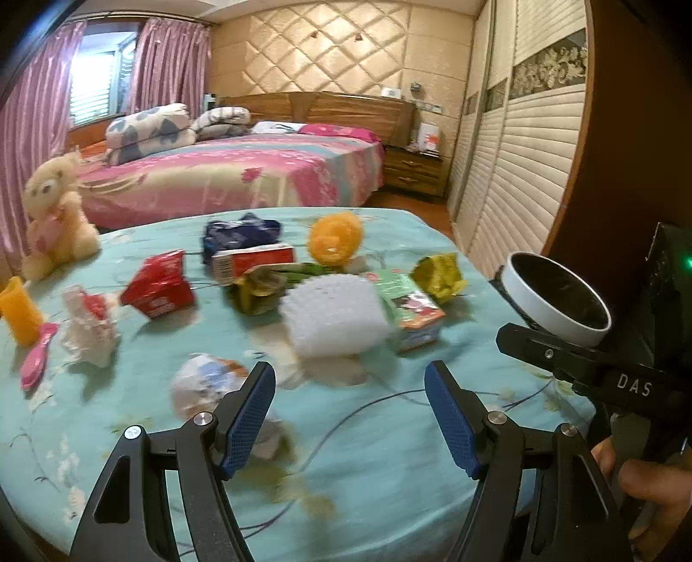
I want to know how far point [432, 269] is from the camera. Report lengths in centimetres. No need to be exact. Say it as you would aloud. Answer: Twenty-nine centimetres
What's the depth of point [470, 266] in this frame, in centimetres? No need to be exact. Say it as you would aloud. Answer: Thirty-nine centimetres
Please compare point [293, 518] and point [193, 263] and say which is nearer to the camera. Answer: Point [293, 518]
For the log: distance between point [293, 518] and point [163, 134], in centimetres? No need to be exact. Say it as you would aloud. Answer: One hundred eighty-three centimetres
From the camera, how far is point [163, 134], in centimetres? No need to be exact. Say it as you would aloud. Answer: One hundred ten centimetres
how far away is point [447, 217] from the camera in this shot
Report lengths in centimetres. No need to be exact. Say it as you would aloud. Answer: One hundred ninety-seven centimetres
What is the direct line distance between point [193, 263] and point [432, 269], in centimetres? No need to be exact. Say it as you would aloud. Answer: Thirty-one centimetres
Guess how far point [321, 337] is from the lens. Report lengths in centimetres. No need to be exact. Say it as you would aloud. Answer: Twenty-two centimetres
